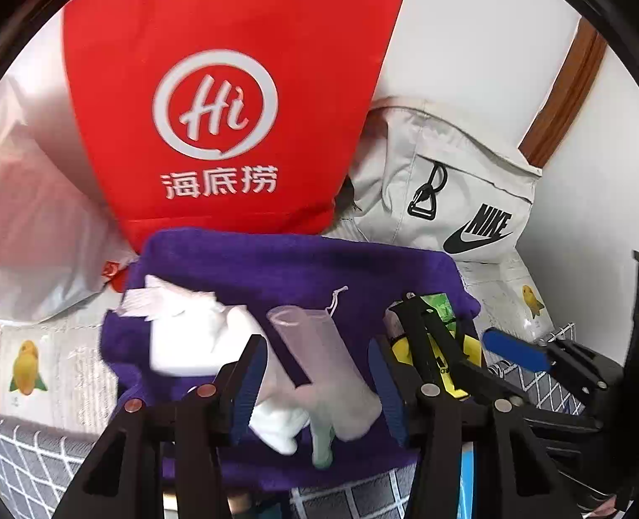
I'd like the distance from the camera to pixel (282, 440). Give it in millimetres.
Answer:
146 millimetres
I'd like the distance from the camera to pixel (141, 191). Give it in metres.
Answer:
0.174 metres
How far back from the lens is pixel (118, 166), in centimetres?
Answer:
14.7 centimetres
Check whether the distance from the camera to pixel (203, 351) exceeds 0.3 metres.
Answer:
No
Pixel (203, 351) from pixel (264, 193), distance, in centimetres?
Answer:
13.8 centimetres
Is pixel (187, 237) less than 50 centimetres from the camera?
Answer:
Yes
